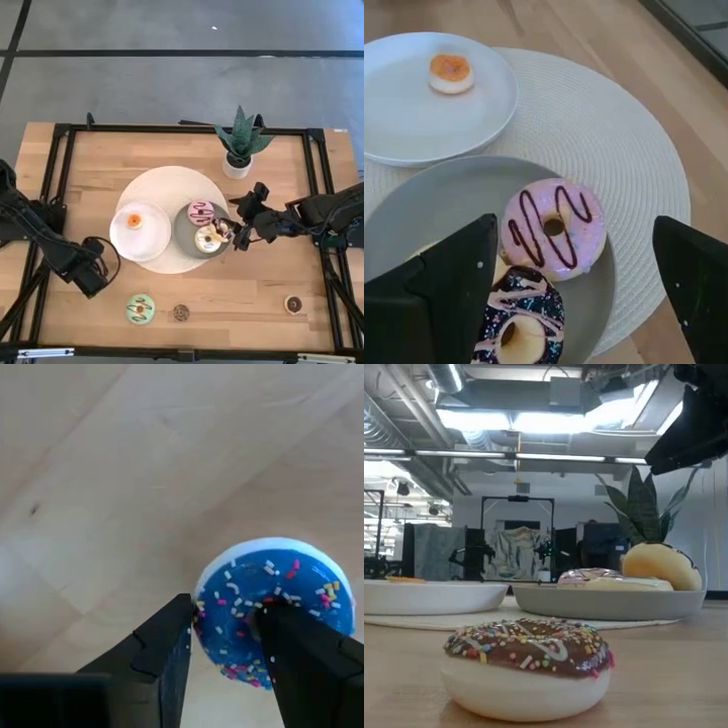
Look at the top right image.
> Do I correct left or right to get aligned with the grey round plate at column 416, row 218?
Left.
> How far do the fingertips need to slide left or right to match up with the white round plate at column 376, row 111?
18.6cm left.
> Tool tip moves 22cm along its heading. Still short of the grey round plate at column 416, row 218 afterwards? Answer yes or no.
No.
> What forward advance puts the fingertips level with the white round plate at column 376, row 111?
24.2cm.
